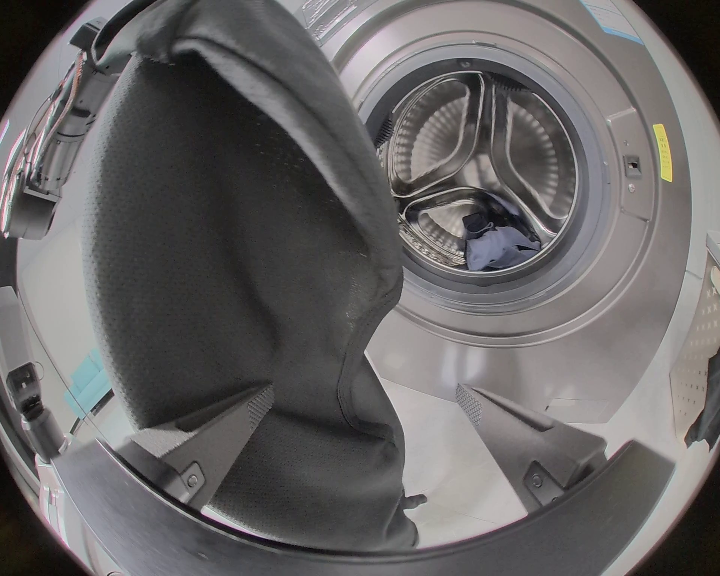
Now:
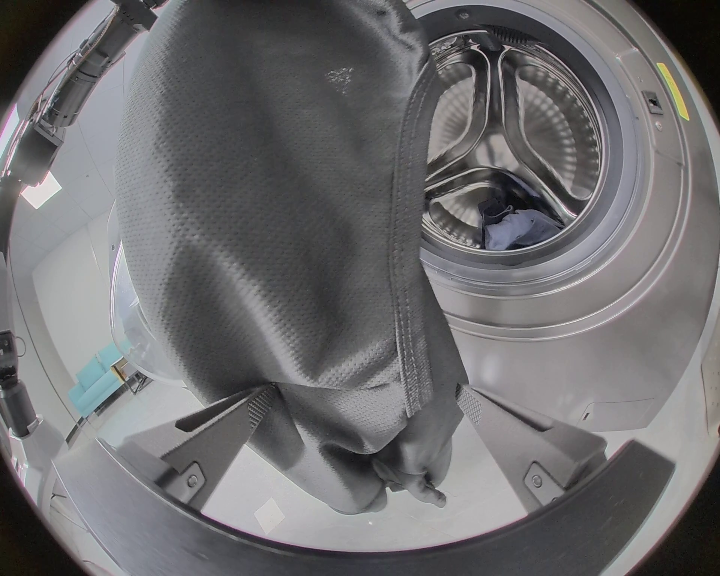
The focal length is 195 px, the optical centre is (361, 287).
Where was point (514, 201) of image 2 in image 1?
[495, 218]
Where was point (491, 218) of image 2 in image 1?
[473, 234]
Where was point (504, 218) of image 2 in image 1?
[484, 234]
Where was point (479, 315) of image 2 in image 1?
[454, 325]
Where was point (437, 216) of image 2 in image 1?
[425, 223]
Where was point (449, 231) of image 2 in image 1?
[435, 237]
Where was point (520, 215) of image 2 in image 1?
[498, 233]
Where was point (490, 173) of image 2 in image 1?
[474, 191]
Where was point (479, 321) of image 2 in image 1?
[459, 330]
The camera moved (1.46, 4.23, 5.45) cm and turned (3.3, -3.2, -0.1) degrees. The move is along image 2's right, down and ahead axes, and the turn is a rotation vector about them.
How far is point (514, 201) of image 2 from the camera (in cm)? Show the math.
Same point in image 1: (495, 218)
Lens distortion: too large to triangulate
Depth ≈ 33.8 cm
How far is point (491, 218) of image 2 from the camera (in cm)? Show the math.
Same point in image 1: (473, 234)
Lens distortion: too large to triangulate
Depth ≈ 35.6 cm
